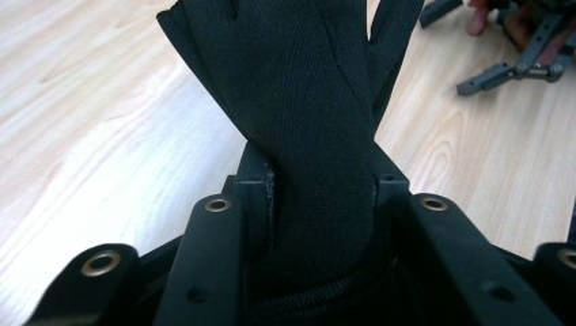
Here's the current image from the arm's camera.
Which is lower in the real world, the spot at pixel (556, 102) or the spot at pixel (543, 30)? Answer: The spot at pixel (556, 102)
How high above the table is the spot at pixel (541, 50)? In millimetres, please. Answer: 56 millimetres
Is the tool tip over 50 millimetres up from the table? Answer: Yes
